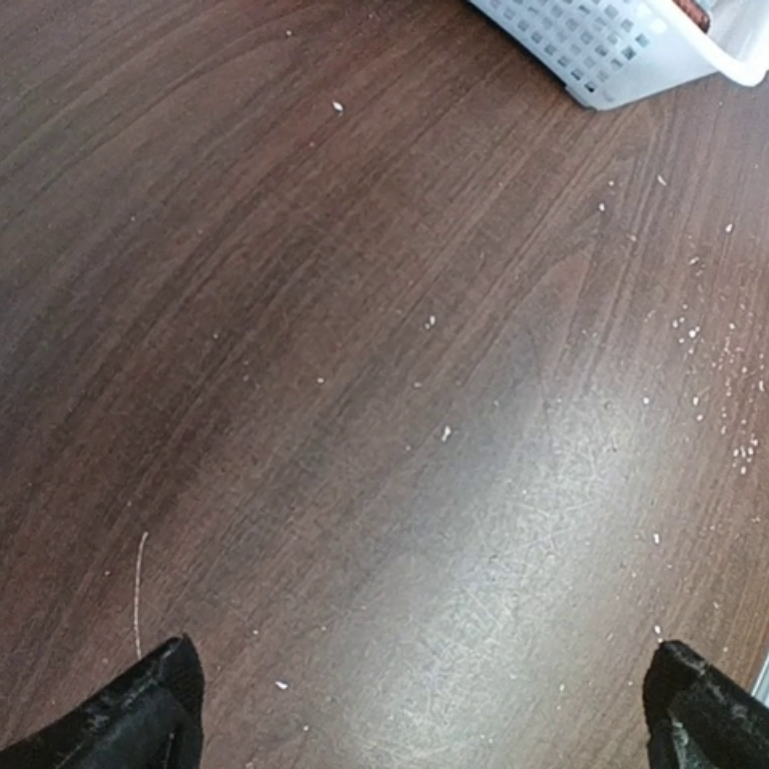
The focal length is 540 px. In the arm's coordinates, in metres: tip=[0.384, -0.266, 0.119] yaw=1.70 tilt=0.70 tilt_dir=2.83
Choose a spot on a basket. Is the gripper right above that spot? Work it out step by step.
Basket: at (617, 52)
Where the gripper would land: (326, 591)
Offset right in the picture ~ 0.123 m
Offset up in the picture ~ 0.253 m
Picture right, in the arm's axes = (cos(yaw), sin(yaw)) = (cos(1.70), sin(1.70)) = (-0.129, 0.992)
Picture up, in the arm's axes = (-sin(yaw), cos(yaw)) = (-0.992, -0.129)
Move = offset right * picture right + offset up * picture up = 0.123 * (-0.129, 0.992) + 0.253 * (-0.992, -0.129) = (-0.267, 0.089) m
Target = tip + move = (0.384, -0.266) + (-0.267, 0.089) = (0.117, -0.177) m
Distance to move = sqrt((-0.267)**2 + 0.089**2) = 0.281 m
Lined up (within 0.02 m)? 0.281 >= 0.02, so no
